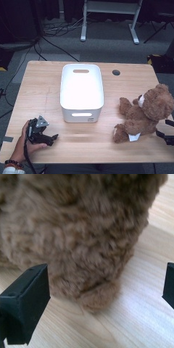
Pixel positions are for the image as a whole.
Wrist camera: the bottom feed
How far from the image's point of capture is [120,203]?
0.089 m

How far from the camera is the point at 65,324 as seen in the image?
0.156 m

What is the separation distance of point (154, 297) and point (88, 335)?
82mm

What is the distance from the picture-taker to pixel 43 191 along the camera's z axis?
3.40 inches

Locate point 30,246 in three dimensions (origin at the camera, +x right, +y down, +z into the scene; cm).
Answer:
(-3.9, -1.0, 11.1)

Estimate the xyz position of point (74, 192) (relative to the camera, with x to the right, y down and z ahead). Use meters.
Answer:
(-0.007, -0.036, 0.084)

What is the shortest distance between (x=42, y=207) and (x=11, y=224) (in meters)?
0.030

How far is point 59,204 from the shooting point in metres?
0.089

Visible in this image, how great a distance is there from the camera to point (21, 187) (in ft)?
0.291

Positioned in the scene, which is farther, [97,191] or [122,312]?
[122,312]

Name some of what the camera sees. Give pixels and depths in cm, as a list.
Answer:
- fluffy brown teddy bear (59,228): 9.8 cm

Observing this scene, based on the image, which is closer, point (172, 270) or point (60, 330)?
point (172, 270)

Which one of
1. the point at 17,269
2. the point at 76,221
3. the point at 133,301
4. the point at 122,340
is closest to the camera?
the point at 76,221

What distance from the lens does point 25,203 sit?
9.4 cm

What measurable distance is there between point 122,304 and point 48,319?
3.09 inches

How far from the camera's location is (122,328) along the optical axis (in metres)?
0.152

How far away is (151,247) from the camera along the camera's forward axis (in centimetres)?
21.8

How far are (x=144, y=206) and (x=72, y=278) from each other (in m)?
0.074
